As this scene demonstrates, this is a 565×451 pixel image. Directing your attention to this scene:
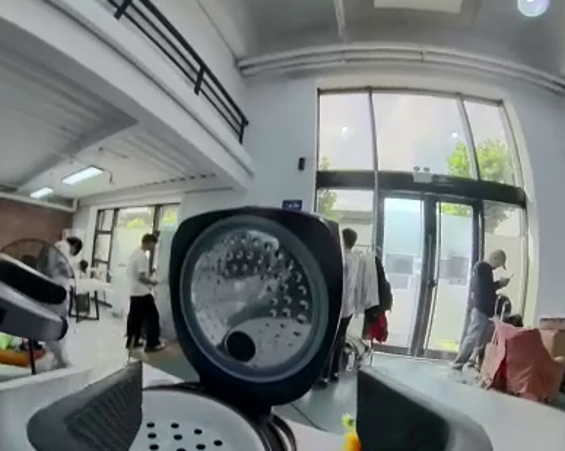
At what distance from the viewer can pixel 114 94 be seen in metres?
1.332

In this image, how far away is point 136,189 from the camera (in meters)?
4.167

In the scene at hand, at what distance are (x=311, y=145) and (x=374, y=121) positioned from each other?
118.0 centimetres

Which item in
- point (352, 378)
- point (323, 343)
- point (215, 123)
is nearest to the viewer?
point (323, 343)

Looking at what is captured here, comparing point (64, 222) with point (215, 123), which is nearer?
point (215, 123)

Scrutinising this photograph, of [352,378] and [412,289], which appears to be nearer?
[352,378]

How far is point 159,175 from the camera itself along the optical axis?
3676 millimetres

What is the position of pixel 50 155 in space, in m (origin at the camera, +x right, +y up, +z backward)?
(-3.606, 1.326, -2.387)

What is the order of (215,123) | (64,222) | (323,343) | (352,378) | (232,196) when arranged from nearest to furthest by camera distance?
(323,343)
(352,378)
(215,123)
(232,196)
(64,222)

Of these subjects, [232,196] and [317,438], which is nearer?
[317,438]

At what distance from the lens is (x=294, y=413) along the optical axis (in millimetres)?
1341

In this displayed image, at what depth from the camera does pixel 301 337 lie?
0.245m

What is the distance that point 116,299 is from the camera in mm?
3842

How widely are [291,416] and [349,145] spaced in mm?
3695

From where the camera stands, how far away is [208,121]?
7.534 feet

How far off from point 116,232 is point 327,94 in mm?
5553

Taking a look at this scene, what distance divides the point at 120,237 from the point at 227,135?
389.6cm

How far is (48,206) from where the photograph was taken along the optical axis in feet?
12.836

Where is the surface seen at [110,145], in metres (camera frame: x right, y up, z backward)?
(-2.284, 1.201, -2.454)

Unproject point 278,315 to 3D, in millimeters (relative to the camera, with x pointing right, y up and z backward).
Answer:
(-4, -114, -265)

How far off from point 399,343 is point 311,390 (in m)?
1.790

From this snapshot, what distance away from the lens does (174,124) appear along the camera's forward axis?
75.19 inches

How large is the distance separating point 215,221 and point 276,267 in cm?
10.9
